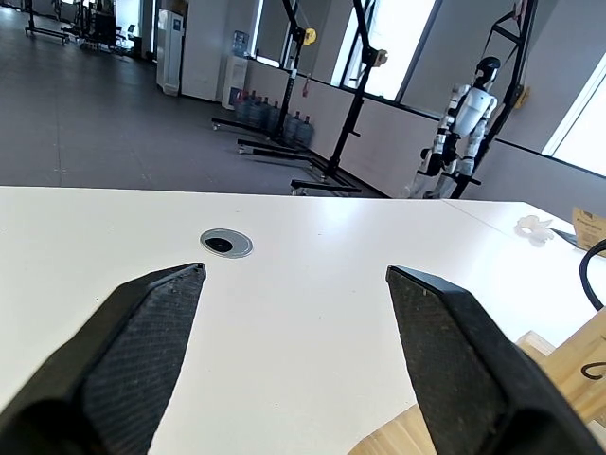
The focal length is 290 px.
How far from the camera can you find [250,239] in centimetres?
33.1

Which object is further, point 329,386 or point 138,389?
point 329,386

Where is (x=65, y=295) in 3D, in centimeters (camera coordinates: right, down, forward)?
(-16.5, 3.3, 20.1)

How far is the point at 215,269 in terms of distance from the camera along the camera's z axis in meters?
0.270

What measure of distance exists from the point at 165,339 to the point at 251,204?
1.145 ft

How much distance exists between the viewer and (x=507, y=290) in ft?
1.438

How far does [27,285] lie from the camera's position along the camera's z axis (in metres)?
0.197

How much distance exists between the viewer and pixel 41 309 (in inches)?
7.32

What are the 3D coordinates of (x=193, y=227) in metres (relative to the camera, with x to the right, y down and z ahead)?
(-0.121, -0.023, 0.318)

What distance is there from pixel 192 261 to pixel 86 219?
0.355 feet

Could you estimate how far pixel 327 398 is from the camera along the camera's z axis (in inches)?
7.67

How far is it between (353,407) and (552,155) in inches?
112.24

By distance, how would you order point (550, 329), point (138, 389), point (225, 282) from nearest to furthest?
point (138, 389) → point (225, 282) → point (550, 329)

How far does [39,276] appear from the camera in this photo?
0.206 m

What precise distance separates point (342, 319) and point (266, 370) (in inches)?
3.66

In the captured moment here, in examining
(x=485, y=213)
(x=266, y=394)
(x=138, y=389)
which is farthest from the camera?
(x=485, y=213)

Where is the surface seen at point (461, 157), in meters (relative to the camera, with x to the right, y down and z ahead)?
(1.179, -0.671, 2.139)

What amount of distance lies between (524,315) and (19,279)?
1.758 feet

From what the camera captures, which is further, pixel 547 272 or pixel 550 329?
pixel 547 272

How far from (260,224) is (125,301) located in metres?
0.307

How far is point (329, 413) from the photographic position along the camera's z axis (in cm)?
18.6

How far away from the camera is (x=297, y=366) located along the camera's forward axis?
21.0 centimetres

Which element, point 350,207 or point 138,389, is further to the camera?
point 350,207
